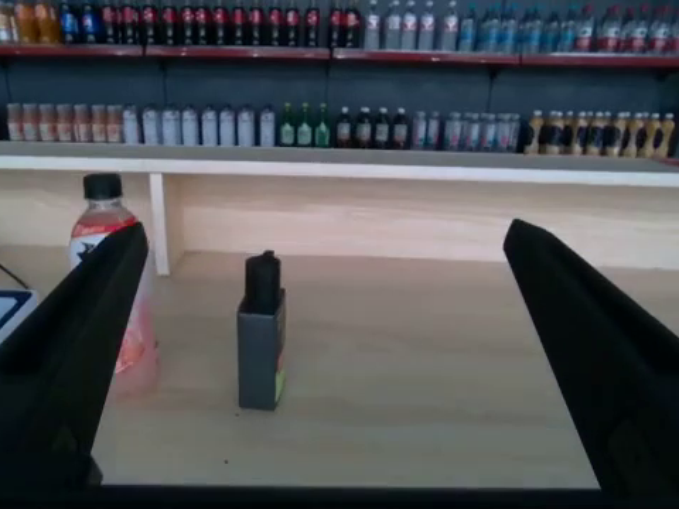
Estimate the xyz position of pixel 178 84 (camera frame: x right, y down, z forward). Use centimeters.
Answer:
(-73.2, -77.6, 203.9)

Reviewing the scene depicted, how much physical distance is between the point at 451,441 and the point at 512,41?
1873 mm

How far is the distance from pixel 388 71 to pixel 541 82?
25.99 inches

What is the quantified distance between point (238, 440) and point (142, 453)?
0.071 meters

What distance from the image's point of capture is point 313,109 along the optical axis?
2.100m

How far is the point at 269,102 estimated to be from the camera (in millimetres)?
2084

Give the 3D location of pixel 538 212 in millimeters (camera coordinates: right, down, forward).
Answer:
(263, -56, 646)

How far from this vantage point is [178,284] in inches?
21.95

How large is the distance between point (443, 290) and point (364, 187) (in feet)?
0.549

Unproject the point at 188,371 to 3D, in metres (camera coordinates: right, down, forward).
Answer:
(-0.141, 0.109, 0.419)

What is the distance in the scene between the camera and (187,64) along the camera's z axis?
1.995 meters

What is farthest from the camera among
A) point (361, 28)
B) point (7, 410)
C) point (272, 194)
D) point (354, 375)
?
point (361, 28)

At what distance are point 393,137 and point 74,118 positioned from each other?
4.519ft

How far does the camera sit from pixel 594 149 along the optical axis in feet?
6.474

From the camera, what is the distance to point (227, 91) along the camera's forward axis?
2.059 m

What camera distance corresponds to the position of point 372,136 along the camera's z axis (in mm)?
2009

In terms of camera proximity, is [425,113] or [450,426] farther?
[425,113]

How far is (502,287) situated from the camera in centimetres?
59.4

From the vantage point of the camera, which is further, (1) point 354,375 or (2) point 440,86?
(2) point 440,86

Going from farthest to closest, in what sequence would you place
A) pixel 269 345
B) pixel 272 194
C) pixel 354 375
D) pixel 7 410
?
pixel 272 194, pixel 354 375, pixel 269 345, pixel 7 410

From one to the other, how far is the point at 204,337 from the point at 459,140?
1735 millimetres

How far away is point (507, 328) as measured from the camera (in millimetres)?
524
